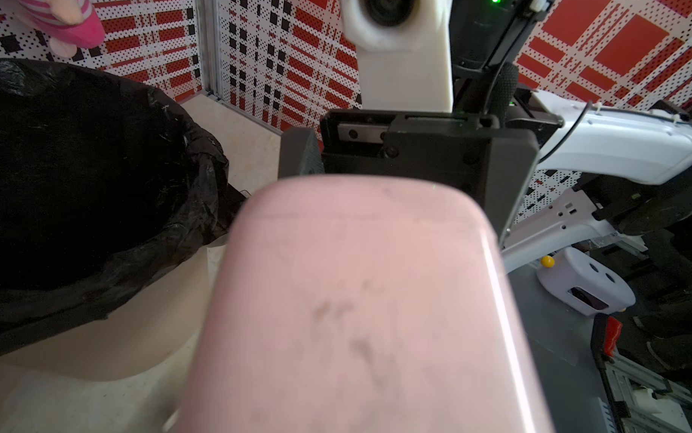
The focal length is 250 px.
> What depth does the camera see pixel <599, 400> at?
~56.8cm.
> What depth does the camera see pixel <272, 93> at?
~73.9cm.
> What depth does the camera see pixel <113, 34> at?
~49.9cm.
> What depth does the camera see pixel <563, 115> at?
~23.2cm.
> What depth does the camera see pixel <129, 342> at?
~26.4cm.
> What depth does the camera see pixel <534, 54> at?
~48.6cm.
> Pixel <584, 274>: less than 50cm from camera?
No.
